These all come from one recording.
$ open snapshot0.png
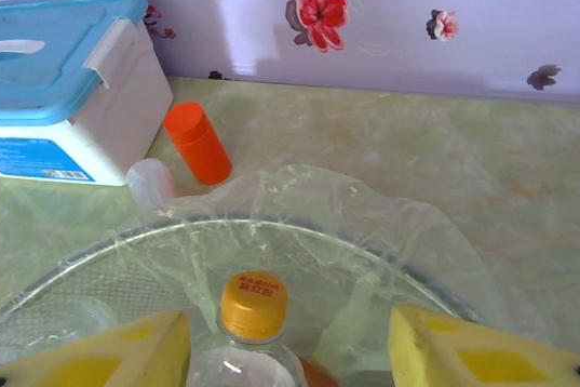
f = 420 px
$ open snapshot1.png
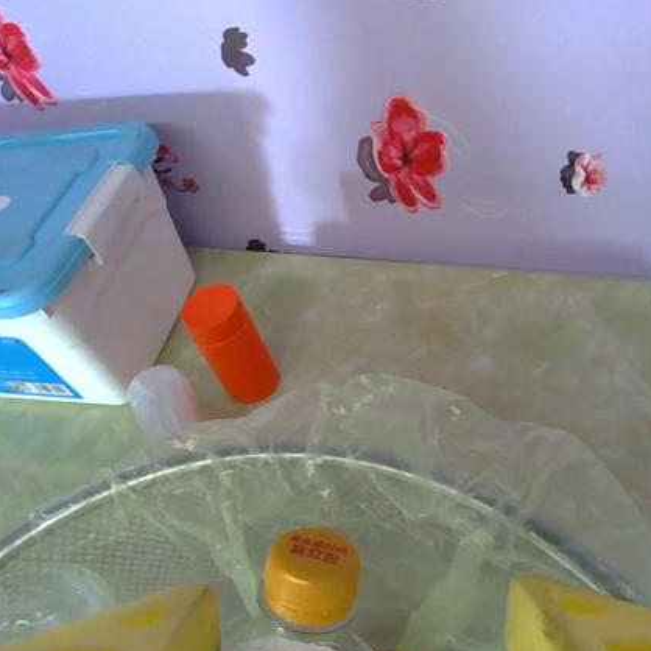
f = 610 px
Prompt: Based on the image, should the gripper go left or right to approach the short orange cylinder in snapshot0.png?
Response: left

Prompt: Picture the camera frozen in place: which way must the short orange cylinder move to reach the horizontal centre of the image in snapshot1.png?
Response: right

